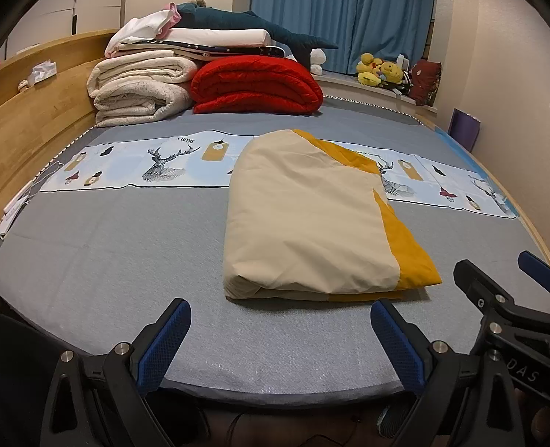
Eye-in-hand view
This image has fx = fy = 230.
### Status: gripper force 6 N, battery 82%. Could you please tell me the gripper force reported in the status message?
6 N

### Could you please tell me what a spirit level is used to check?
Whether a surface is level or plumb

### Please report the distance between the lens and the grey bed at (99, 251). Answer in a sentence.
The z-distance from the camera to the grey bed at (99, 251) is 33.0 centimetres.

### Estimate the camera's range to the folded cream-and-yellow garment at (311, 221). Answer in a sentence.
The folded cream-and-yellow garment at (311, 221) sits 30.7 centimetres from the camera.

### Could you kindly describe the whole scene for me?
A piece of cream-and-yellow fabric lies folded on a grey surface, with dark gripper parts with blue pads in the foreground. Behind it are a printed decorative strip and a pile of folded bedding, including a bright red bundle. Plush toys sit near a blue curtain in the background.

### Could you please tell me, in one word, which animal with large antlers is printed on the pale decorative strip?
Deer

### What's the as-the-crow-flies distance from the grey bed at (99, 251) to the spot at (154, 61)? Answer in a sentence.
In the real scene, the grey bed at (99, 251) and the spot at (154, 61) are separated by 89.1 centimetres, point to point.

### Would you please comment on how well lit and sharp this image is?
The image is evenly lit and reasonably sharp, with most objects easy to make out.

